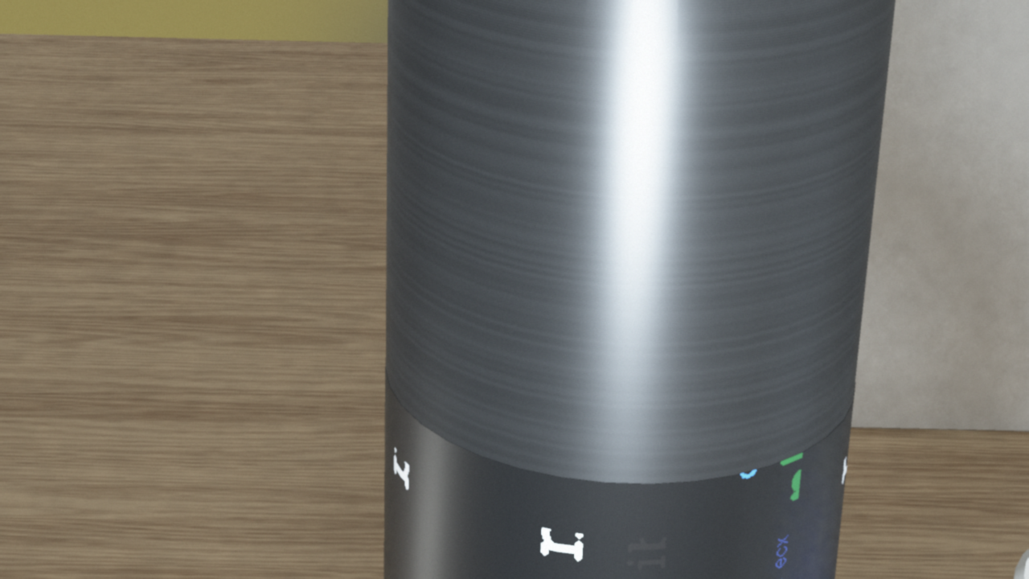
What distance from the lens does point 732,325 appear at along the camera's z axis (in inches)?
14.74

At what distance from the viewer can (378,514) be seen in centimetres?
337.1

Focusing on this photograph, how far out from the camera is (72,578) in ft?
10.455

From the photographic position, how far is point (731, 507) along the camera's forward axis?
0.390 meters

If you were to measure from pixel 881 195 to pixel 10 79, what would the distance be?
2.308 metres

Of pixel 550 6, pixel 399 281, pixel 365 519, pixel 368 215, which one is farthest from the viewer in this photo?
pixel 368 215

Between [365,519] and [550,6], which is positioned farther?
[365,519]

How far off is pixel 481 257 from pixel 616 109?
38 millimetres

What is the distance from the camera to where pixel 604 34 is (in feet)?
1.154

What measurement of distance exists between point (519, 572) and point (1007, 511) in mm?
3141

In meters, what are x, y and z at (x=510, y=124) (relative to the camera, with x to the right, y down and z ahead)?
(-0.001, -0.027, 0.363)

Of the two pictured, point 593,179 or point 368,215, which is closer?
point 593,179

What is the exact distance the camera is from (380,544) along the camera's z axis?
3293mm

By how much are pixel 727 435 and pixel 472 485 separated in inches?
1.82

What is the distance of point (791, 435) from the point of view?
1.285ft

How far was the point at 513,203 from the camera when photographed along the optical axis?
0.368 metres

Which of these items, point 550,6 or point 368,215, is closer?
point 550,6

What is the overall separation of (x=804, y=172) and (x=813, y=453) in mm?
57

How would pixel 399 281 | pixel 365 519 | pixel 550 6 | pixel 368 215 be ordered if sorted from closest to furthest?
pixel 550 6 → pixel 399 281 → pixel 365 519 → pixel 368 215

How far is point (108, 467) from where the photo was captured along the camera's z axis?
11.393 ft

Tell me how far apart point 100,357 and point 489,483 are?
348.6 cm

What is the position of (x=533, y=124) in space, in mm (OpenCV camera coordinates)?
(3, -26, 361)

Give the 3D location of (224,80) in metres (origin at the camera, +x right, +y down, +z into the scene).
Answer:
(-0.650, -0.468, 5.052)
